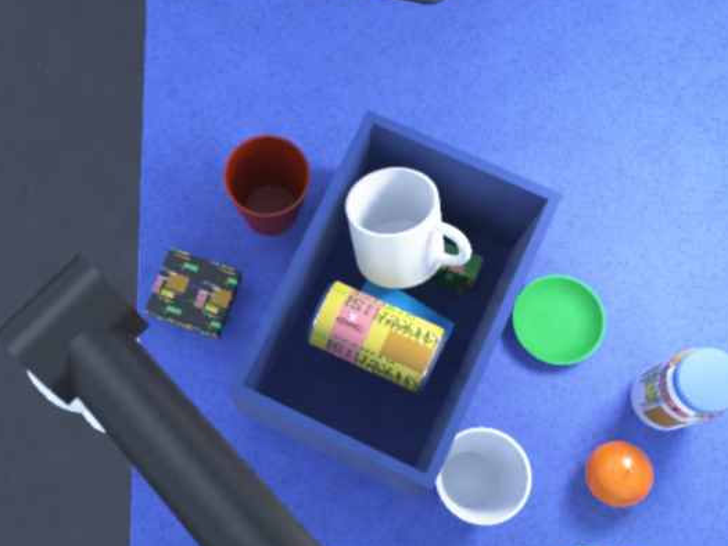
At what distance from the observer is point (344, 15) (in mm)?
1171

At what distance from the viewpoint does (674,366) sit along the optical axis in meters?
0.97

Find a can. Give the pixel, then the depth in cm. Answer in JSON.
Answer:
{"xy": [376, 336], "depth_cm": 93.4}

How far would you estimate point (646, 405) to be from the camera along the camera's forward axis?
102.7cm

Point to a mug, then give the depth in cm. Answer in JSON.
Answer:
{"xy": [394, 214], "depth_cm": 102.8}

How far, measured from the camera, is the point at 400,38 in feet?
3.83

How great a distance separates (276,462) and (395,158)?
13.29 inches

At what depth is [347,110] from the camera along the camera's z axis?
1141 mm

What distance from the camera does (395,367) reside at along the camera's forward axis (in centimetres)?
93.6

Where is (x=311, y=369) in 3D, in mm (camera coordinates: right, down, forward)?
(-56, 103, 1060)

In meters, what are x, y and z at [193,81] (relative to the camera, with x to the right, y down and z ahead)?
(-0.197, -0.222, 1.141)

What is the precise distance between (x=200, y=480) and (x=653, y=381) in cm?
66.3

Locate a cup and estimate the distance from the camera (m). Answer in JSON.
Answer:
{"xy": [268, 182], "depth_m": 1.103}

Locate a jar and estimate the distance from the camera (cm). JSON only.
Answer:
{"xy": [688, 388], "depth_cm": 94.5}

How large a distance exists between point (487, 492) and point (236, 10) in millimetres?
616

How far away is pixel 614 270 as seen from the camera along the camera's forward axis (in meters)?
1.11

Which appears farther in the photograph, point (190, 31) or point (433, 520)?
point (190, 31)

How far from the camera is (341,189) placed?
3.124ft

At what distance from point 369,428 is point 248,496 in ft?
2.01

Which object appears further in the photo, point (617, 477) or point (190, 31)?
point (190, 31)
